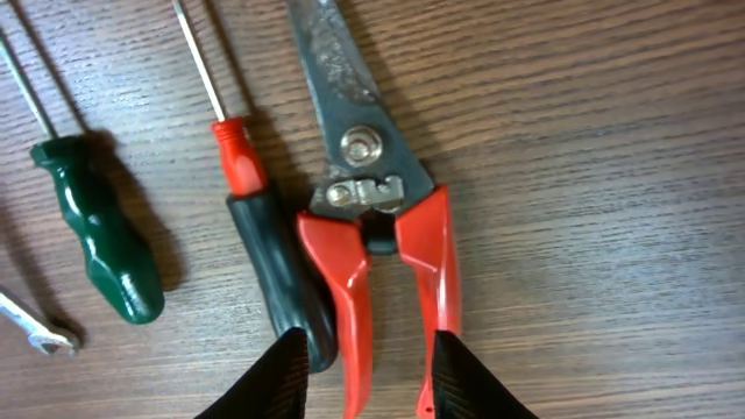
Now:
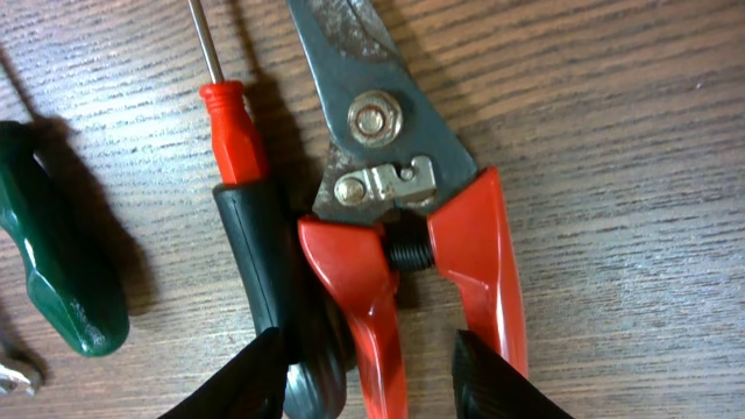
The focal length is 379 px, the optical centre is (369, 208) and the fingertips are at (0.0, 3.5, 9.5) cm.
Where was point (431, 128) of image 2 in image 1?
[401, 156]
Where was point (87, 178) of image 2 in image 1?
[131, 181]
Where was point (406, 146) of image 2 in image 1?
[383, 167]
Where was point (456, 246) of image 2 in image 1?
[415, 240]
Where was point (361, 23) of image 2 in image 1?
[355, 74]
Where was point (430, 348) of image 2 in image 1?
[395, 309]
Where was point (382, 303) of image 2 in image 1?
[358, 278]
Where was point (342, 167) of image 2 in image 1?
[334, 177]
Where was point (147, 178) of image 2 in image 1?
[182, 183]
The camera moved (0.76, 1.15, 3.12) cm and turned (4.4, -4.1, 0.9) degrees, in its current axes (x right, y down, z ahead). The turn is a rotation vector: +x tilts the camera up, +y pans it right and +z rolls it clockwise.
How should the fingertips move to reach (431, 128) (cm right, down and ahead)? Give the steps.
Match in image 1: (401, 156)
Lens distortion: small
With the camera's turn undone = (401, 156) rotated by (-4.4, 4.1, -0.9) degrees = (428, 184)
Disparity in y = 184 − 128 = 56 px
Pixels from centre = 184 − 208 = -24 px
Depth = (focal length × move down − pixels from centre × move ahead) ÷ disparity = (379 × 1.15 − (-24) × 3.12) ÷ 56 = (435.85 − (-74.88)) ÷ 56 = 510.73 ÷ 56 = 9.1 cm
Right of the camera = (x − centre x) × depth ÷ focal length = (431 − 369) × 9.1 ÷ 379 = 1.5 cm
Down from the camera = (y − centre y) × depth ÷ focal length = (128 − 208) × 9.1 ÷ 379 = -1.9 cm
From the fingertips = (right, down, depth) − fingertips = (1.5, -1.9, 9.1) − (0.0, 3.5, 9.5) = (1.5, -5.4, -0.4) cm
Between the fingers? no
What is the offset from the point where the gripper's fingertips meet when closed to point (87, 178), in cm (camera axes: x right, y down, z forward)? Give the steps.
Match in image 1: (131, 181)
Lens distortion: small
With the camera's turn undone = (131, 181) rotated by (-4.4, 4.1, -0.9) degrees = (168, 214)
Disparity in x = 168 − 87 = 81 px
Pixels from centre = 168 − 369 = -201 px
Depth = (focal length × move right − pixels from centre × move ahead) ÷ disparity = (379 × 0.76 − (-201) × 3.12) ÷ 81 = (288.04 − (-627.12)) ÷ 81 = 915.16 ÷ 81 = 11.3 cm
Right of the camera = (x − centre x) × depth ÷ focal length = (87 − 369) × 11.3 ÷ 379 = -8.4 cm
Down from the camera = (y − centre y) × depth ÷ focal length = (178 − 208) × 11.3 ÷ 379 = -0.9 cm
From the fingertips = (right, down, depth) − fingertips = (-8.4, -0.9, 11.3) − (0.0, 3.5, 9.5) = (-8.4, -4.4, 1.8) cm
Between the fingers? no
